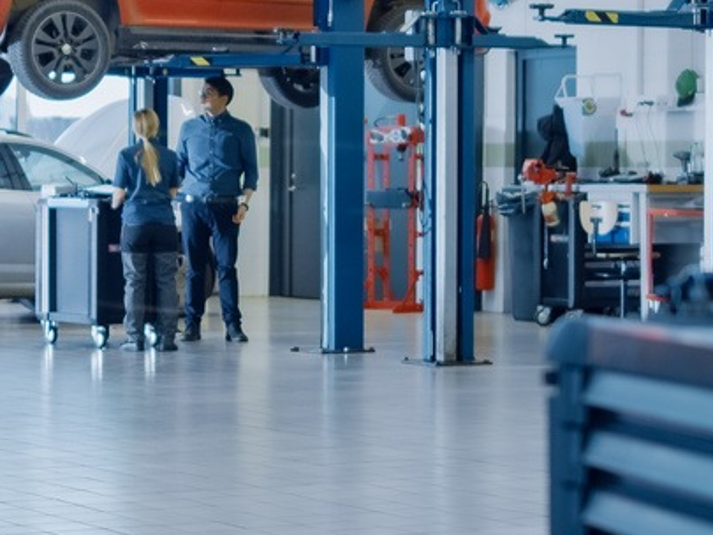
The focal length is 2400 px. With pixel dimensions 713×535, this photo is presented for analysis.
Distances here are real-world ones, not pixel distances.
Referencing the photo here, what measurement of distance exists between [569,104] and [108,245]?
514cm

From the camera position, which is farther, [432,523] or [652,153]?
[652,153]

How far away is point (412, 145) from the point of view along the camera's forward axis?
1927 centimetres

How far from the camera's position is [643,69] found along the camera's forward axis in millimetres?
18450

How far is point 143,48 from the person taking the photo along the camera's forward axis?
14794 millimetres

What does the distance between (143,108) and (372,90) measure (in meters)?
5.29

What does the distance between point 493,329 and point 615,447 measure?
14.6 metres

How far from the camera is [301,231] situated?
22913mm

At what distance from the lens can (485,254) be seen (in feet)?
63.7

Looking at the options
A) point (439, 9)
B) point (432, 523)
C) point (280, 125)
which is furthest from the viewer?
point (280, 125)

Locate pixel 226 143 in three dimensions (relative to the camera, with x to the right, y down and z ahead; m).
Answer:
(-0.85, -0.82, 15.73)

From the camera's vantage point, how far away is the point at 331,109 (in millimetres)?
14792

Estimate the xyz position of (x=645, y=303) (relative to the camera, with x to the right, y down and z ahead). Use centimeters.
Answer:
(198, 25, 1672)

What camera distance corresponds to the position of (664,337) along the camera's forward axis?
105 inches

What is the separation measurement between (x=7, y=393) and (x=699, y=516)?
9817mm

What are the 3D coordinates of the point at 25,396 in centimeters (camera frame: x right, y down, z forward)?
(-167, 65, 1202)

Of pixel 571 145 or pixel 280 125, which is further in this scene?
pixel 280 125

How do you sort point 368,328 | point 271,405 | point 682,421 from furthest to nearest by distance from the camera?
1. point 368,328
2. point 271,405
3. point 682,421

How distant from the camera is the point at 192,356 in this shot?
14895 millimetres

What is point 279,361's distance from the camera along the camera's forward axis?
570 inches

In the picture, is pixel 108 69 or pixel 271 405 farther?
pixel 108 69

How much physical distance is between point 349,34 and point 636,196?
3.03 meters

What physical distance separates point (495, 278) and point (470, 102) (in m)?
5.60
